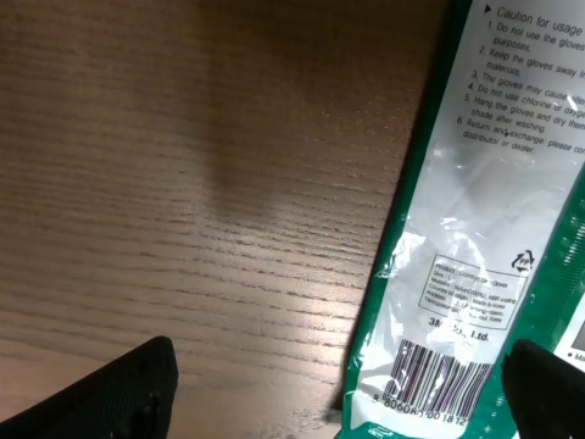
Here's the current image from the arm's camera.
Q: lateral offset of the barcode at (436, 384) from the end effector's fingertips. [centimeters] Looks like 3.9 cm to the right.
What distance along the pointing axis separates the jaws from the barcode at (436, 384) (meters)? About 0.038 m, forward only.
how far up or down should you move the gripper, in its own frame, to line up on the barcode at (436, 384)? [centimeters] Go 5.2 cm down.
